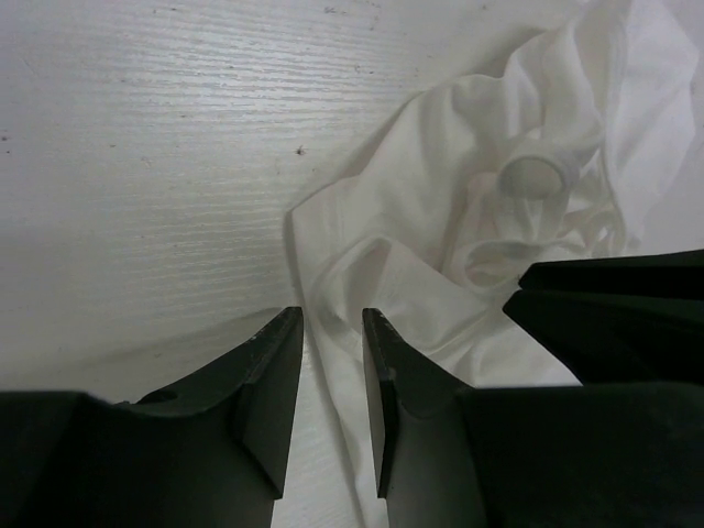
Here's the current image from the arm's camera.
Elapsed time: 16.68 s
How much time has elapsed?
16.68 s

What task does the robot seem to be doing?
Handling or folding fabric

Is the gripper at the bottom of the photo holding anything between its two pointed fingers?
No, its fingers are open and nothing appears to be clamped between them.

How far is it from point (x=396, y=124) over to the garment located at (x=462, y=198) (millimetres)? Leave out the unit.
39

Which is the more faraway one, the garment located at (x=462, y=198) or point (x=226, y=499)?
garment located at (x=462, y=198)

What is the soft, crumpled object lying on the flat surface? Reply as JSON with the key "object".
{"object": "white cloth"}

